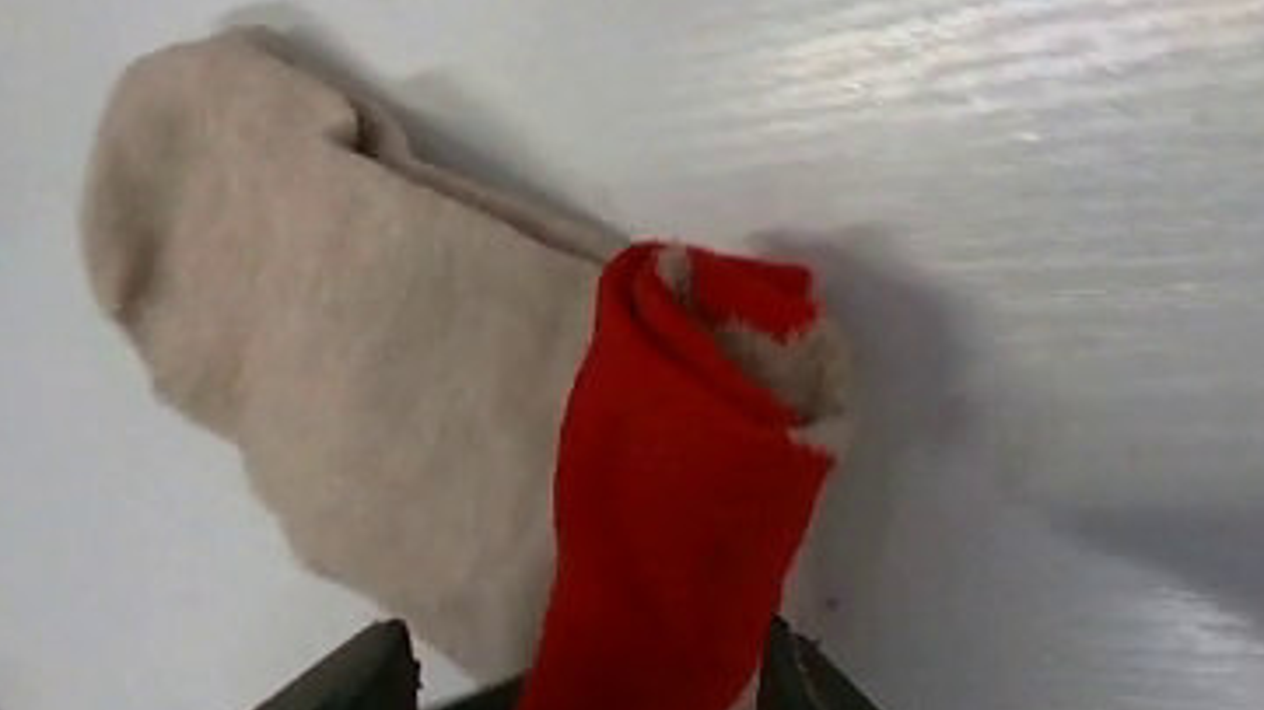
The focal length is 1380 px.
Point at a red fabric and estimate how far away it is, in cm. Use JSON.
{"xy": [691, 480], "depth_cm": 16.2}
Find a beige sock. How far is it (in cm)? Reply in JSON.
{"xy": [341, 306], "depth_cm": 22.5}
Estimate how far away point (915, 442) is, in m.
0.18
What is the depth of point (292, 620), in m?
0.29
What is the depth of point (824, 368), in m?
0.17
